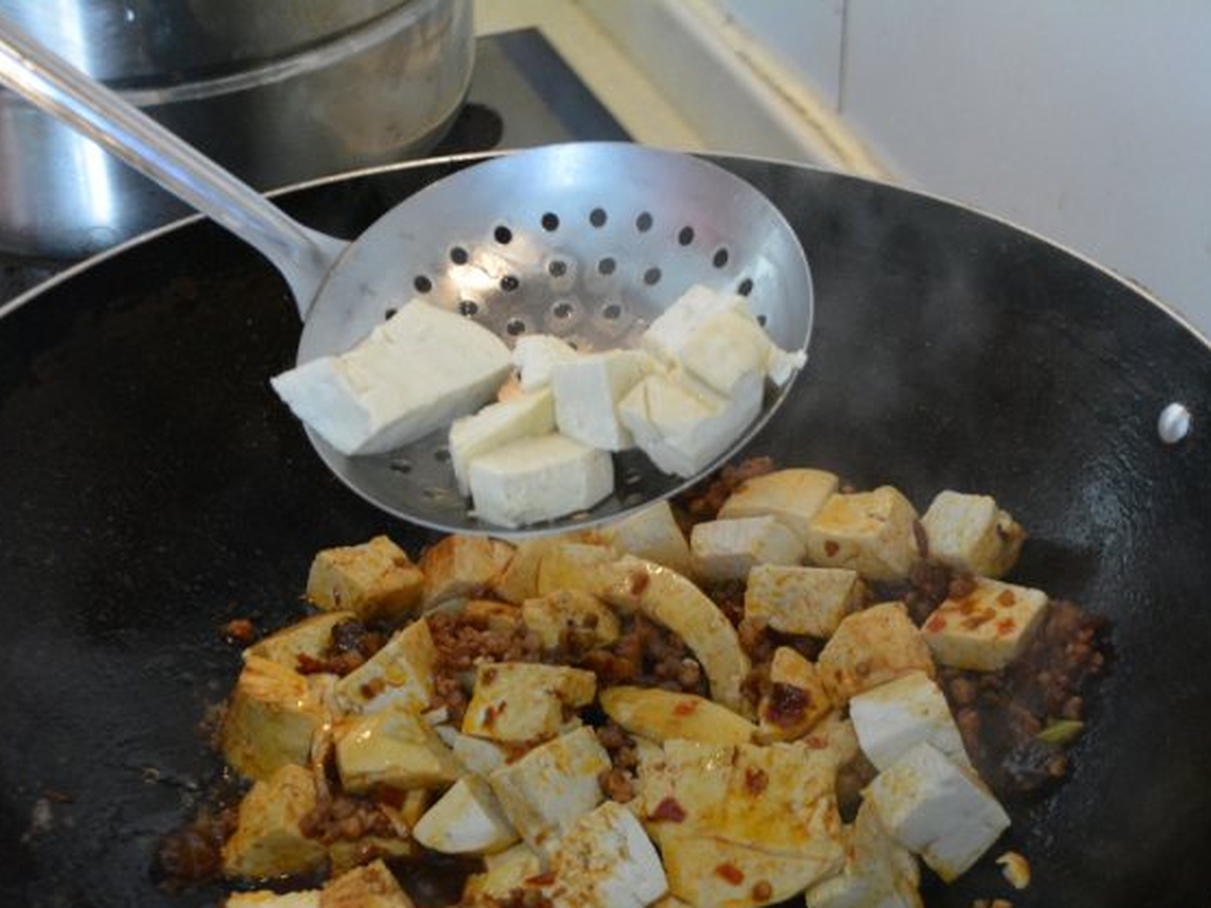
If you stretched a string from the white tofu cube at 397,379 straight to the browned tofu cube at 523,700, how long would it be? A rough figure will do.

I get 7cm.

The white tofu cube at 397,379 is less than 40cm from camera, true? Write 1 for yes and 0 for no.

0

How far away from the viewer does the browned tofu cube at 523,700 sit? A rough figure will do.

It's 54cm away.

